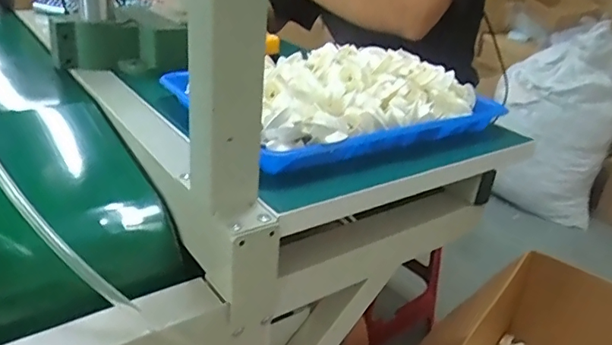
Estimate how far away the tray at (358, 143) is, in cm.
56.6
